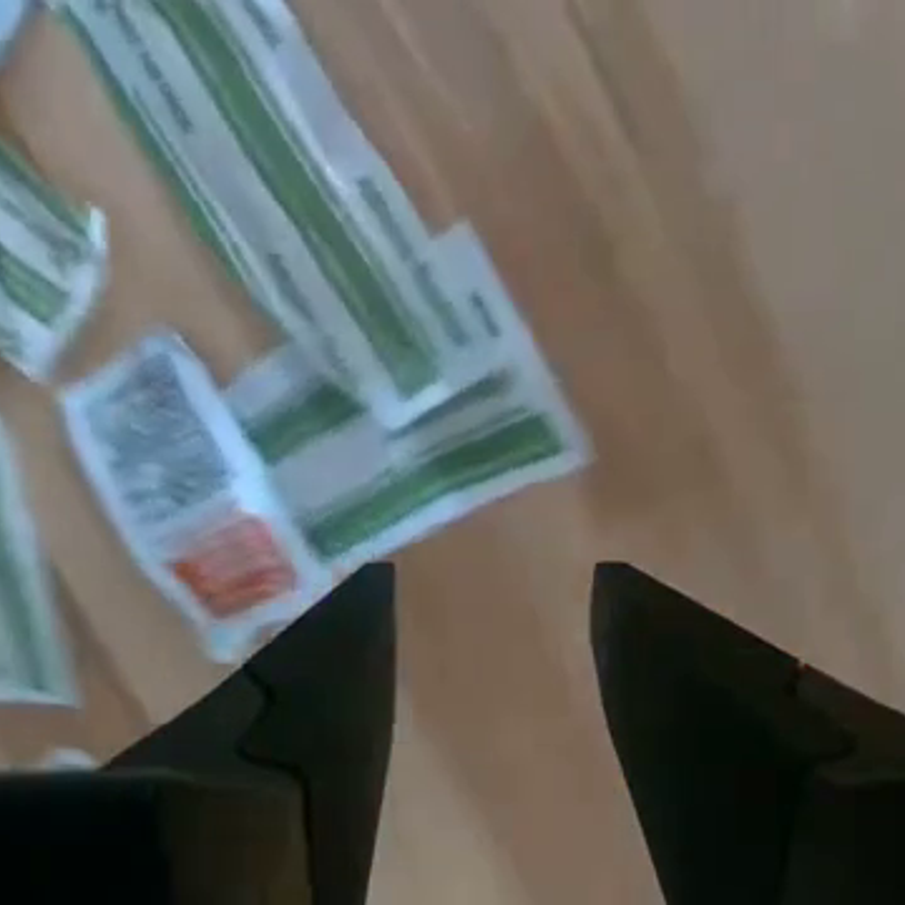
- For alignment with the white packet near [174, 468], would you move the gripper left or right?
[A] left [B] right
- A
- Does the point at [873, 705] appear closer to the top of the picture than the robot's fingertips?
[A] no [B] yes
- A
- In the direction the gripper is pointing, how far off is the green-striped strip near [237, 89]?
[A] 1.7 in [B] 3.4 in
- A
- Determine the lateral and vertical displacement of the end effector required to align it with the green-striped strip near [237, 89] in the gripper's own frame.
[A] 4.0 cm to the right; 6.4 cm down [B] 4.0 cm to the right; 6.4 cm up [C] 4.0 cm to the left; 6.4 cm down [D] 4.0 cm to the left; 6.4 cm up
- D
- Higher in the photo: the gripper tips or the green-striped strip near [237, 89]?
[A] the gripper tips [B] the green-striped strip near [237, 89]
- B
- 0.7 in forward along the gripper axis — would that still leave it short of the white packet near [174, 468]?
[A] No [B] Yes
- B
